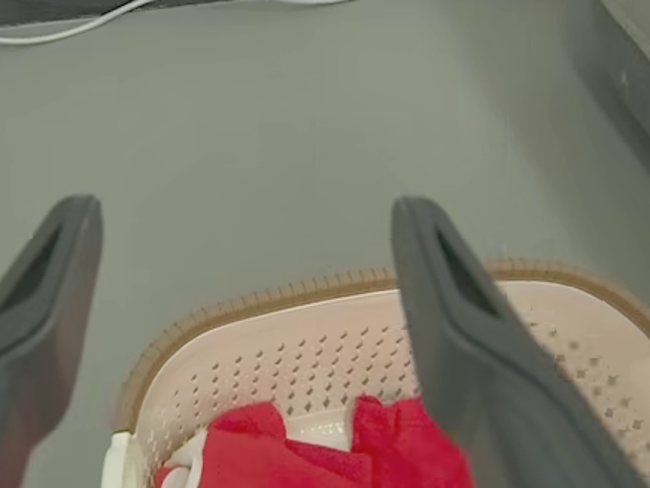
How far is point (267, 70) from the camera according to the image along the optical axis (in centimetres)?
60.6

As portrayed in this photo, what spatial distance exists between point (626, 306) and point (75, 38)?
0.460 metres

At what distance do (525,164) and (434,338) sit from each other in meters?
0.542

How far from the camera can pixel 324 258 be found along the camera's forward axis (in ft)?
1.719

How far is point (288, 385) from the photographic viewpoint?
0.416m

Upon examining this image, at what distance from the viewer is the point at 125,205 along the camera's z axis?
51.3cm

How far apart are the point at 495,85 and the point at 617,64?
0.096 meters

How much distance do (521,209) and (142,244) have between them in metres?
0.290

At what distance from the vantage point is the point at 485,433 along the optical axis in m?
0.082

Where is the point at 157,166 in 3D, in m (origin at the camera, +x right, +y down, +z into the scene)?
(-0.126, -0.058, 0.536)

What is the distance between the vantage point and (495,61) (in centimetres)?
66.3

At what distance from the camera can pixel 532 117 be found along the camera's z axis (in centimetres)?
63.7

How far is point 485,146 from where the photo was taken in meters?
0.609

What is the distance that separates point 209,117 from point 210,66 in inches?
2.17

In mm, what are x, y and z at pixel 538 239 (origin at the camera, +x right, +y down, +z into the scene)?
(158, -4, 570)

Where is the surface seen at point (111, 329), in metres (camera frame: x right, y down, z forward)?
(-0.139, 0.056, 0.464)

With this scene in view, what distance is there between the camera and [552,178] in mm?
605
